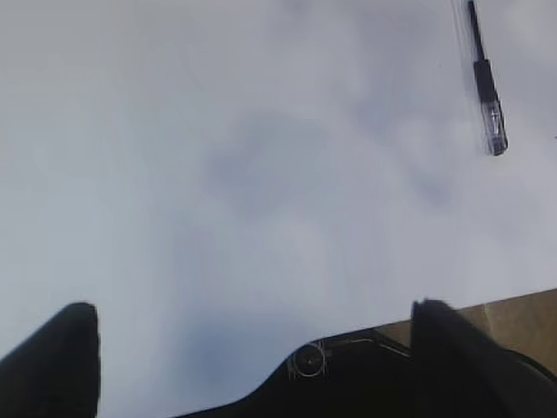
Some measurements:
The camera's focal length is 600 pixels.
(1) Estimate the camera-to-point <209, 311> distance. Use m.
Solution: Point <209, 311> sits about 0.360 metres away.
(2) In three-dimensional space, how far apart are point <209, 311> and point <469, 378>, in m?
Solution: ~0.277 metres
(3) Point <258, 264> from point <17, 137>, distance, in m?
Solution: Roughly 0.161 metres.
